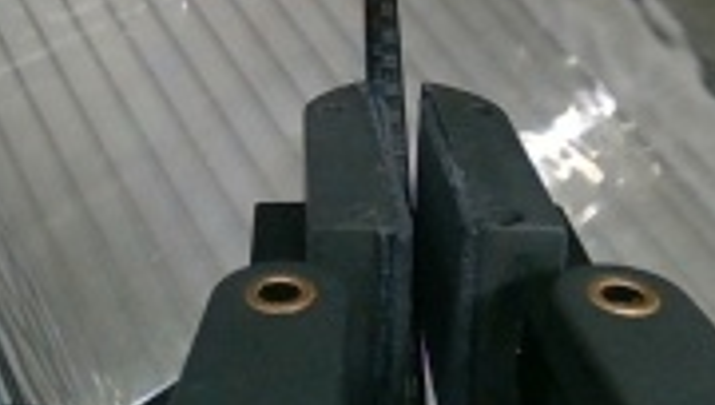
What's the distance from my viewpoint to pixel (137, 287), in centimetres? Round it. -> 21
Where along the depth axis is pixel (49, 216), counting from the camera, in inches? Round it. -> 8
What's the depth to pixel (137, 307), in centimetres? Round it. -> 20
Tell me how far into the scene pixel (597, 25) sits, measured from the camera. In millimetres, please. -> 218
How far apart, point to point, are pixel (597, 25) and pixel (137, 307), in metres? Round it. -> 0.13
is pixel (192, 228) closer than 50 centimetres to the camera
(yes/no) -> yes
